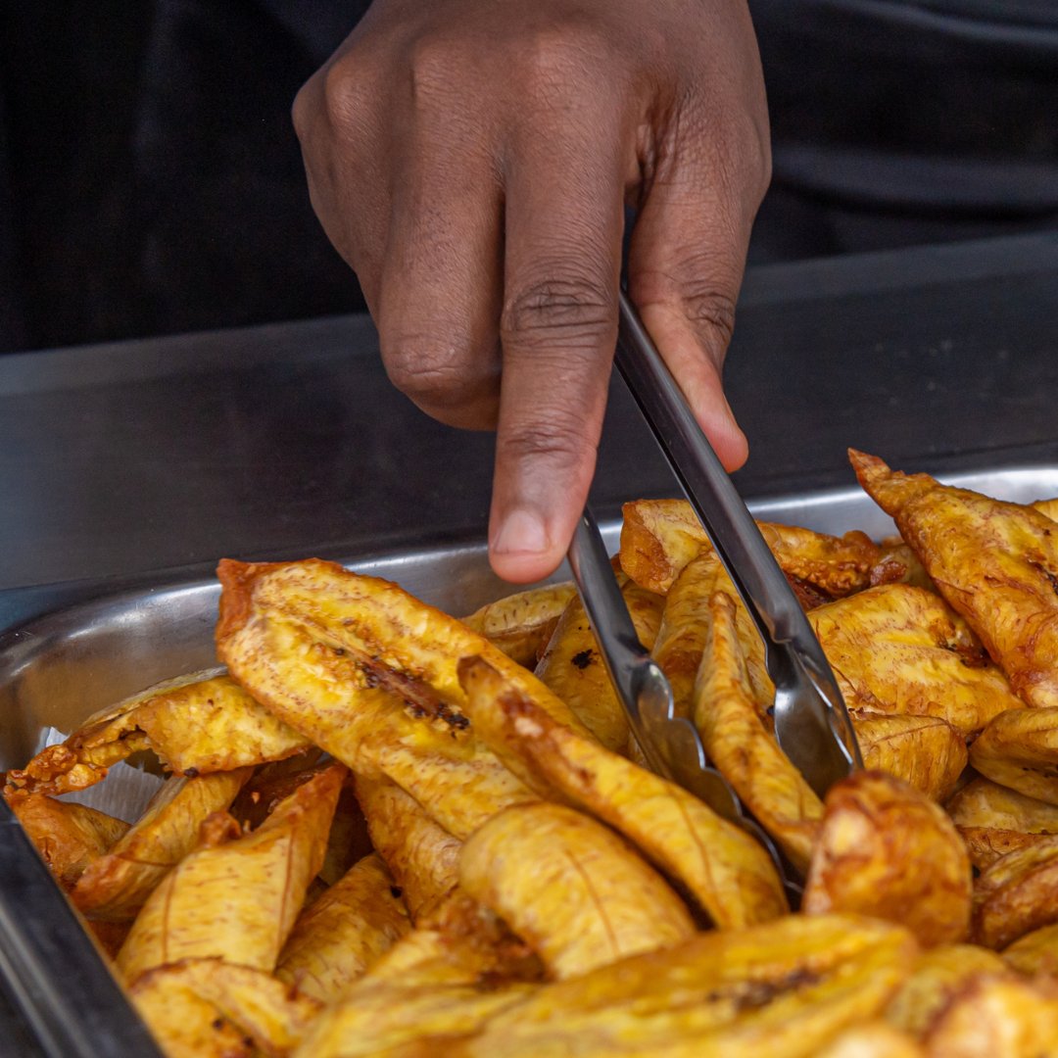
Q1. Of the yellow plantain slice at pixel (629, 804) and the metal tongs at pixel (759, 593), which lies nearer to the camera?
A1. the yellow plantain slice

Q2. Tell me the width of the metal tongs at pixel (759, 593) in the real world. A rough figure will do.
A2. 5 cm

